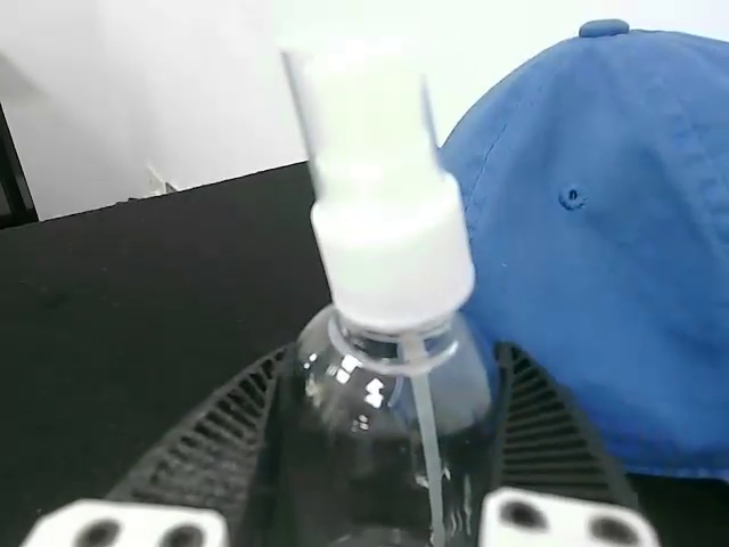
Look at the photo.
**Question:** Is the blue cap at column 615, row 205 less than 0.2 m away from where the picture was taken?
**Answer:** yep

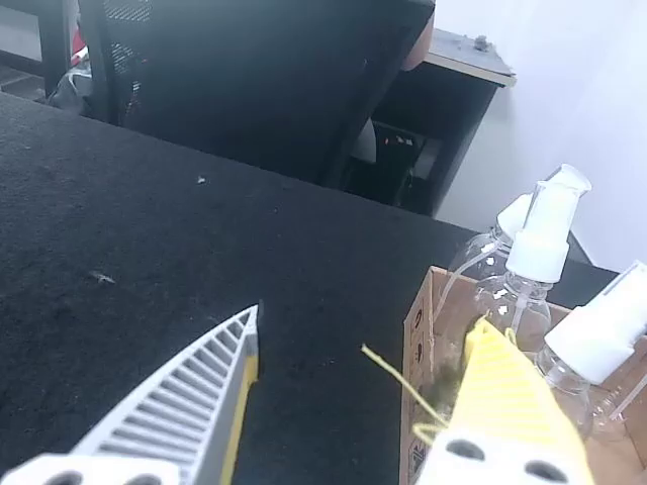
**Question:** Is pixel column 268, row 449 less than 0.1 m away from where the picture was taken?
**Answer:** nope

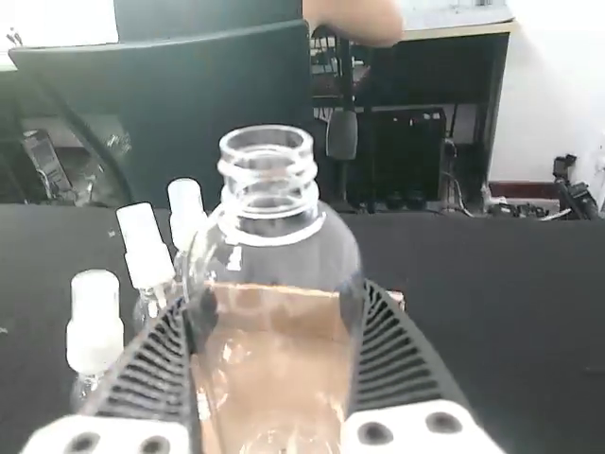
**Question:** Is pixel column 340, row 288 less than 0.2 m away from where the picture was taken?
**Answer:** yep

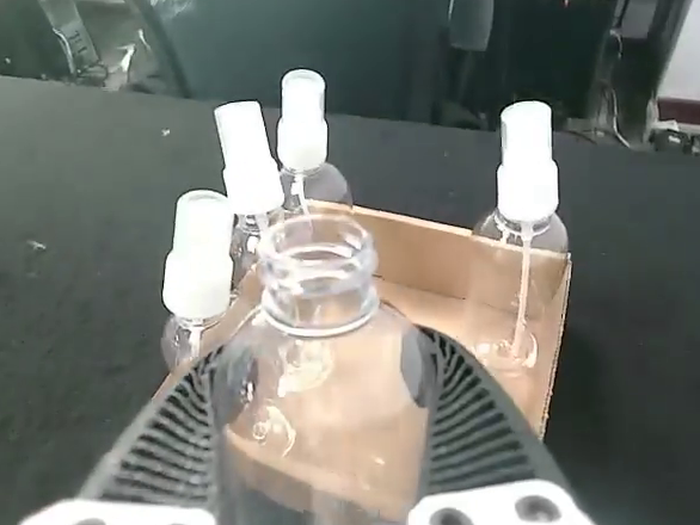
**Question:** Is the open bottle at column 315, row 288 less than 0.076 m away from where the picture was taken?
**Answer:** nope

